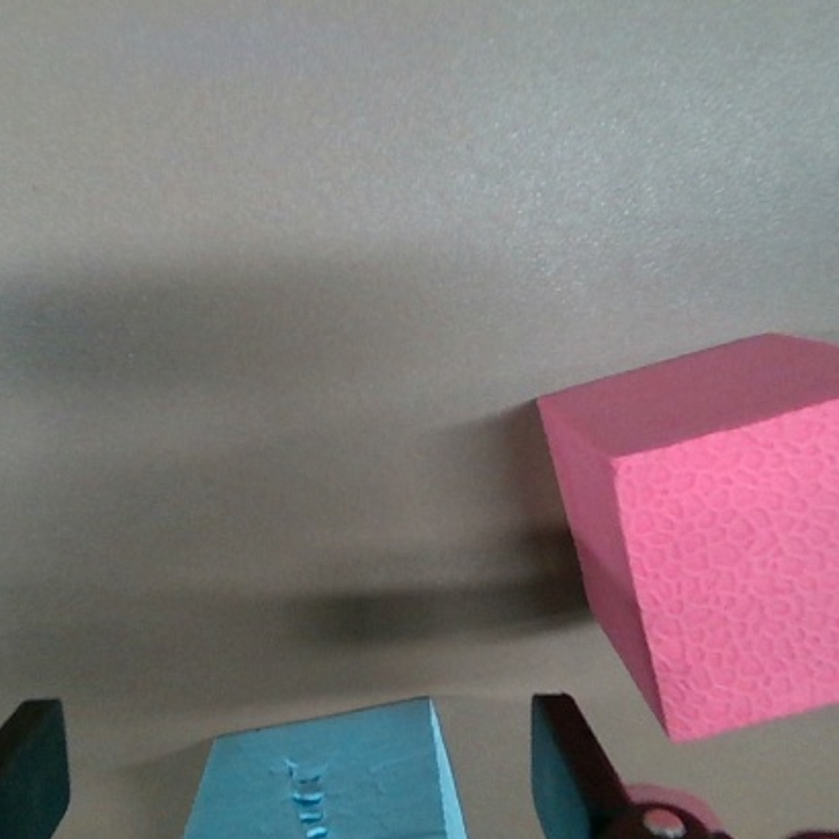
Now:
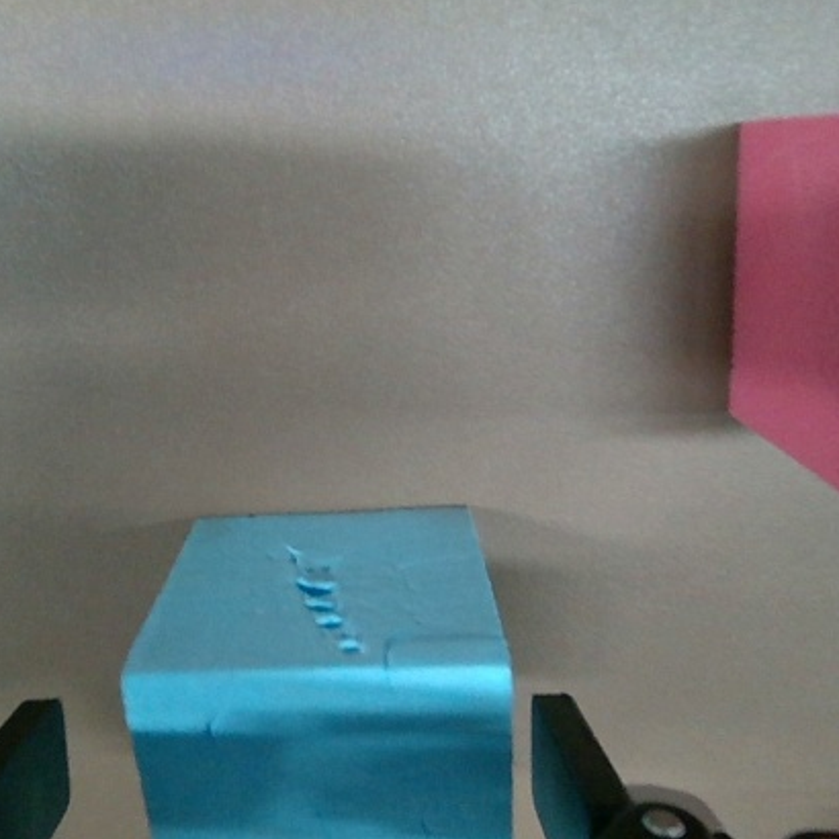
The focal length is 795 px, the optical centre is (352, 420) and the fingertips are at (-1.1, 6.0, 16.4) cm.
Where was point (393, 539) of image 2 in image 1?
[369, 740]
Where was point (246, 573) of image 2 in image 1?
[253, 792]
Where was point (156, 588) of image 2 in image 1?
[185, 817]
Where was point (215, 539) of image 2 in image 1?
[229, 759]
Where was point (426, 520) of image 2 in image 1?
[396, 717]
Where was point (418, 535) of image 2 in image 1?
[388, 733]
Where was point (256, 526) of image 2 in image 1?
[262, 741]
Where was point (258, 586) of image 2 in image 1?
[262, 803]
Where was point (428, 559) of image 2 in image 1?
[395, 759]
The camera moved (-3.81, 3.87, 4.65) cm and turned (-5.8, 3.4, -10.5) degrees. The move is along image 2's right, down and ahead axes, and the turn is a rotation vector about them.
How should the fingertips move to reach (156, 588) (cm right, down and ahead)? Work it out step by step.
Same point in image 1: (185, 817)
Lens distortion: small
With the camera's turn undone = (185, 817) rotated by (5.8, -3.4, 10.5) degrees = (82, 687)
Disparity in y = 687 − 588 = 99 px
Pixels from centre = 687 − 420 = 267 px
Depth = (focal length × move down − pixels from centre × move ahead) ÷ disparity = (795 × 3.87 − 267 × 4.65) ÷ 99 = (3076.65 − 1241.55) ÷ 99 = 1835.1 ÷ 99 = 18.5 cm
Right of the camera = (x − centre x) × depth ÷ focal length = (156 − 352) × 18.5 ÷ 795 = -4.6 cm
Down from the camera = (y − centre y) × depth ÷ focal length = (588 − 420) × 18.5 ÷ 795 = 3.9 cm
Offset = (right, down, depth) − fingertips = (-4.6, 3.9, 18.5) − (-1.1, 6.0, 16.4) = (-3.5, -2.1, 2.1) cm
Would closing now pinch that exact spot? no
